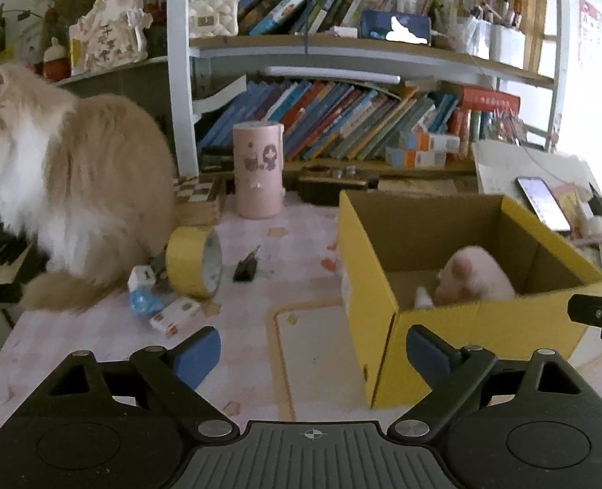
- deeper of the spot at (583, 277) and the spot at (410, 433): The spot at (583, 277).
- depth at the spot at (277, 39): 23 in.
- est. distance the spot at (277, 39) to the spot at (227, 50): 6 in.
